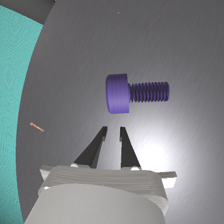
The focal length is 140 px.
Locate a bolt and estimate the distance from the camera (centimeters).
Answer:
(137, 92), 12.4 centimeters

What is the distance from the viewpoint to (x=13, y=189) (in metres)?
1.172

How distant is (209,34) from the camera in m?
0.121

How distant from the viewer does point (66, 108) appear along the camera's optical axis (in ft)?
0.533

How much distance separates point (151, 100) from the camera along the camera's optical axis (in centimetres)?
12.8

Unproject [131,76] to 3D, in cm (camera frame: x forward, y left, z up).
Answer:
(14.6, -2.0, 3.9)

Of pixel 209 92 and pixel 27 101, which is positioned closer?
pixel 209 92

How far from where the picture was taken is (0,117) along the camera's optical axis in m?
0.909

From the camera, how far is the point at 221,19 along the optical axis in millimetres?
112

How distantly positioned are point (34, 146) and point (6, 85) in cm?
95.9

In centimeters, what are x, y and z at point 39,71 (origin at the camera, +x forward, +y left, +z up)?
(15.3, 9.0, 5.0)

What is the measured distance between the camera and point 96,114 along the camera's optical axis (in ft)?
0.529

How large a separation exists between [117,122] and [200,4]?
18.3 cm

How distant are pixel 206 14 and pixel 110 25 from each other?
122 millimetres

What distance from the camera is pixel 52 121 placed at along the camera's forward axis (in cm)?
16.9

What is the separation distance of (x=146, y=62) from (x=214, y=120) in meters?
0.118

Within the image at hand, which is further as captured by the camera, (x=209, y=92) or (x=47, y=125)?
(x=47, y=125)

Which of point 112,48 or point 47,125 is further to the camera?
point 47,125
